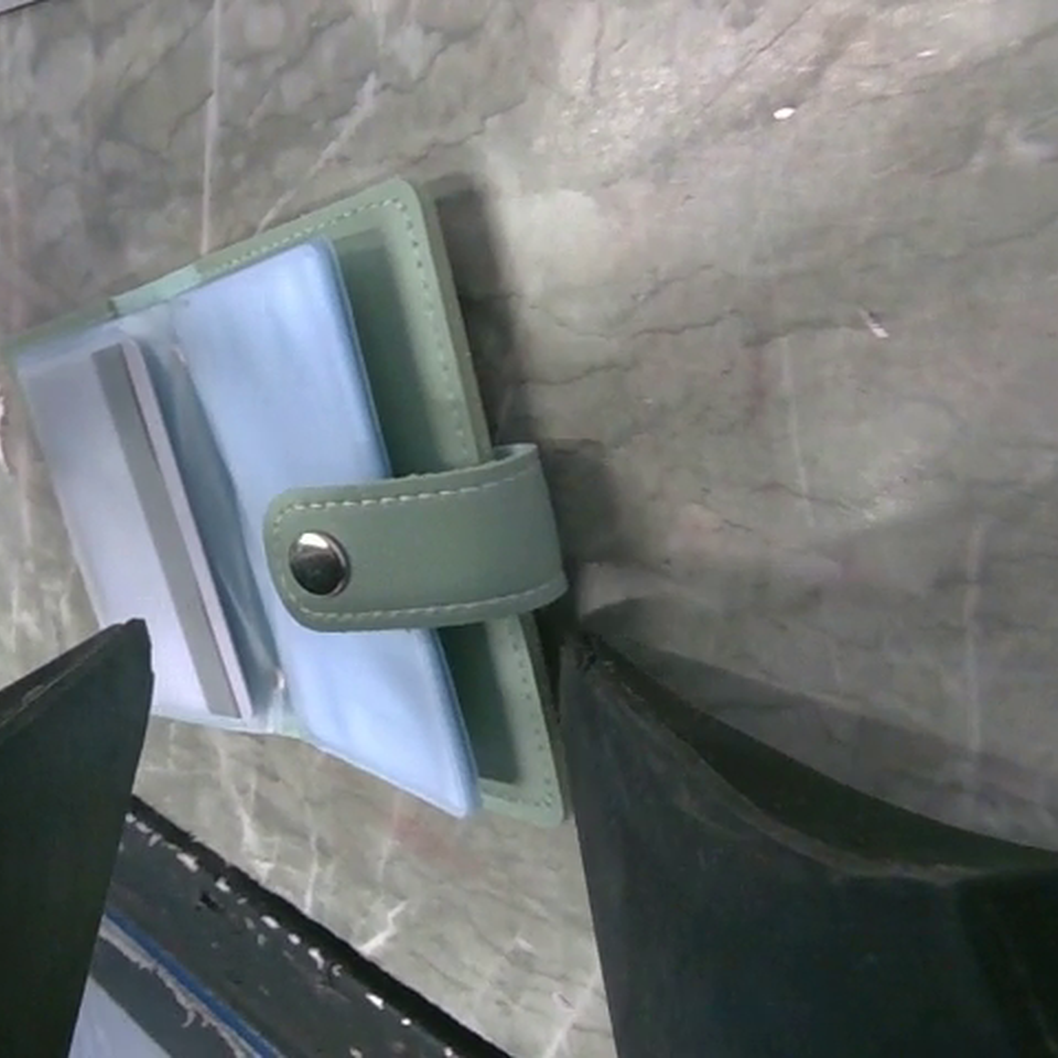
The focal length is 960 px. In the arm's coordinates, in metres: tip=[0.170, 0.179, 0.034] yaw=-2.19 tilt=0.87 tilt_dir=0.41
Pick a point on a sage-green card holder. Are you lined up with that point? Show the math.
Sage-green card holder: at (419, 549)
Spot straight below the gripper: (386, 625)
Offset right in the image ≈ 0.014 m
Offset up in the image ≈ 0.022 m
Image right, in the arm's axes = (cos(yaw), sin(yaw)) = (cos(-2.19), sin(-2.19)) = (-0.580, -0.814)
Image up, in the arm's axes = (-sin(yaw), cos(yaw)) = (0.814, -0.580)
Move = offset right × image right + offset up × image up = 0.014 × (-0.580, -0.814) + 0.022 × (0.814, -0.580) = (0.010, -0.024) m
New position = tip + move = (0.170, 0.179) + (0.010, -0.024) = (0.180, 0.155) m
Length of the move = √(0.010² + (-0.024)²) = 0.026 m
Lined up (within 0.02 m)? 0.026 ≥ 0.02, so no
